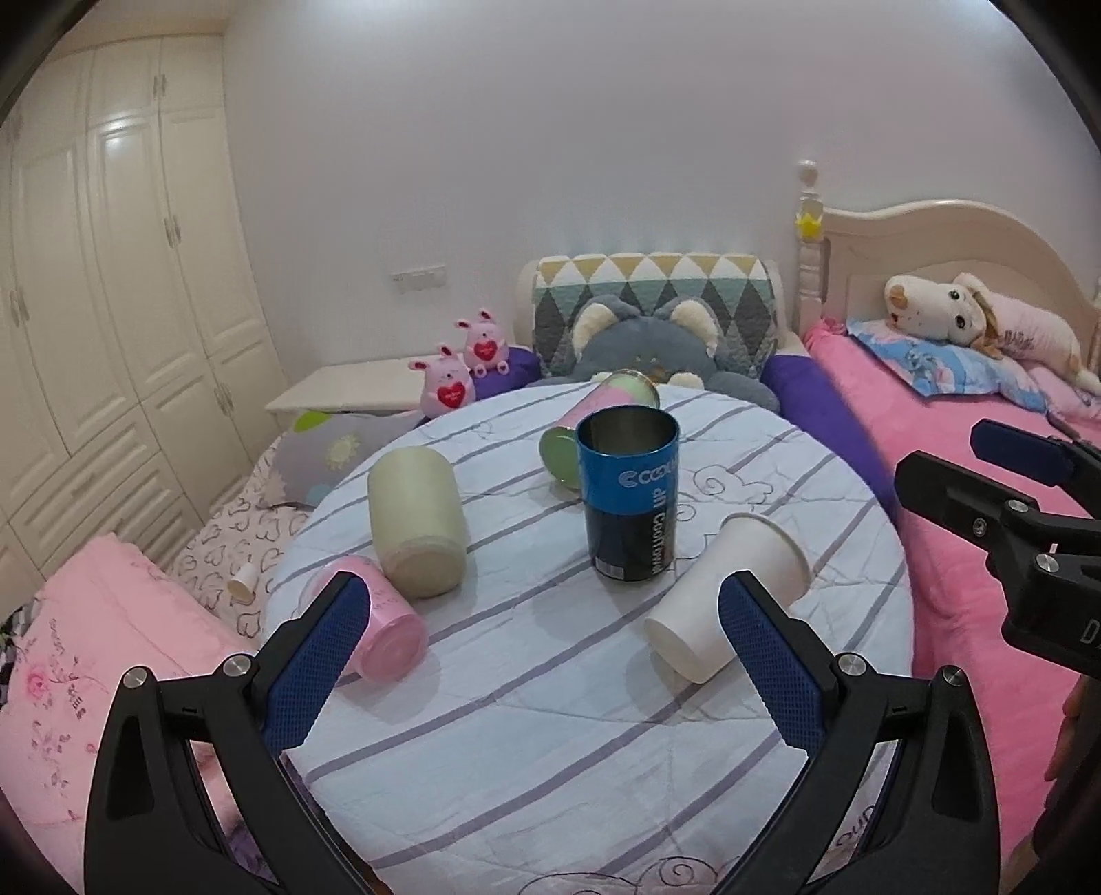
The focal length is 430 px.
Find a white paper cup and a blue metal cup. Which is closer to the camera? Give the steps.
White paper cup: at (701, 611), depth ≈ 19.4 cm
Blue metal cup: at (630, 493), depth ≈ 24.0 cm
Compare the depths: 19.4 < 24.0
Closer: white paper cup
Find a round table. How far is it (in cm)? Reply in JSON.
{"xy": [551, 744], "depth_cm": 19.0}
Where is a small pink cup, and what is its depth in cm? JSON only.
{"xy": [386, 630], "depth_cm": 21.3}
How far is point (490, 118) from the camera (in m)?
0.971
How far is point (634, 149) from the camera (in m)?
0.936
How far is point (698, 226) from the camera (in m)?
1.017
